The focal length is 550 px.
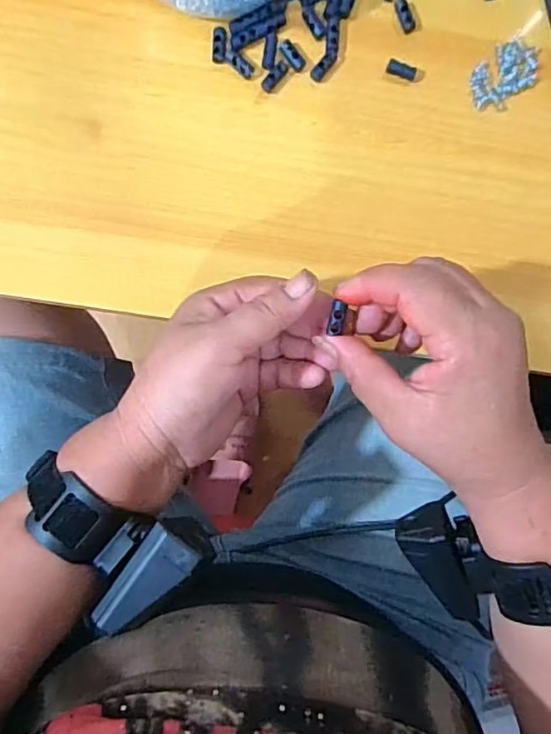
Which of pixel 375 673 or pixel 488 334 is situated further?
pixel 375 673

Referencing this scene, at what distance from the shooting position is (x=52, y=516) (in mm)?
253

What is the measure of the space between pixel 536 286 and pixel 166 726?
13.40 inches

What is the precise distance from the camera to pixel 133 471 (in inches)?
10.36

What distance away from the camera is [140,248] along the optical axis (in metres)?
0.354

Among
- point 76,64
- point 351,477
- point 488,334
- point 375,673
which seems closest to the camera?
point 488,334

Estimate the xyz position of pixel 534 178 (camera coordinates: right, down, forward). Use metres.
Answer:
(0.164, -0.118, 0.383)

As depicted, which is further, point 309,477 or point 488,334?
point 309,477

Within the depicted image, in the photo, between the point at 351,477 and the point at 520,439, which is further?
the point at 351,477

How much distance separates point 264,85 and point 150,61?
7.2 centimetres

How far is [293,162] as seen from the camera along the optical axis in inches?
14.39

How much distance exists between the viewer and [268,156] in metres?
0.364

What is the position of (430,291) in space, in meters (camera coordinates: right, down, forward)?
(0.066, -0.031, 0.248)

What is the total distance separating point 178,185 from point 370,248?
127mm

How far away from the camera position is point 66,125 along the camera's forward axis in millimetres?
355

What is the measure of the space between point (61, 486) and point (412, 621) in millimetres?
278

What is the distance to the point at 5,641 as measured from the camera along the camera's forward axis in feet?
0.789

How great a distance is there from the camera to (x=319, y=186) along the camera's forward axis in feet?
1.203

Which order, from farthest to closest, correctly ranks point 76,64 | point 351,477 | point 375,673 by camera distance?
point 351,477, point 76,64, point 375,673

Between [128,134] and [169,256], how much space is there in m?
0.079

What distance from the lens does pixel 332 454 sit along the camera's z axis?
18.13 inches

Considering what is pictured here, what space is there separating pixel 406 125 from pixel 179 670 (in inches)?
13.62

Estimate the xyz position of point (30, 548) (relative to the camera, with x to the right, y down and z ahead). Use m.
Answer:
(-0.119, 0.088, 0.254)
